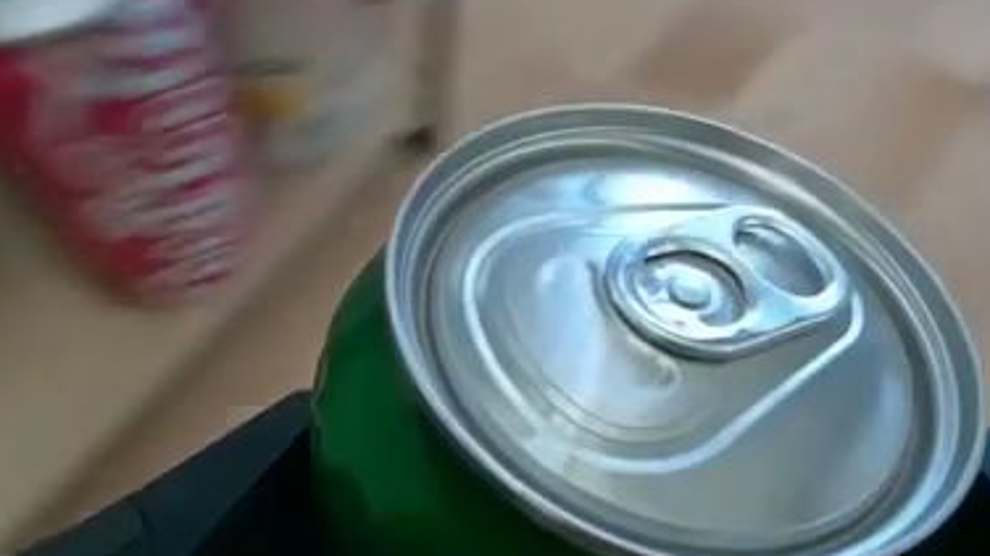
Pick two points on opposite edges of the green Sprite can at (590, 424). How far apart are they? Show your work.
Real size ≈ 6.0 cm
Edges: (317, 424), (983, 424)
Size in pixels = 983 - 317 = 666 px
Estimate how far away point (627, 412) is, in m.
0.071
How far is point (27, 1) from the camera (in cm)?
18.0
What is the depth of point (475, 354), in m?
0.073
